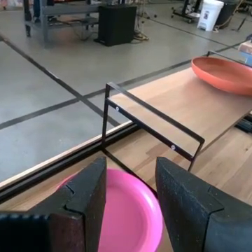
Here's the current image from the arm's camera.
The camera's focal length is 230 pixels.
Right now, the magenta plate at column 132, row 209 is 0.340 m from the gripper tips.
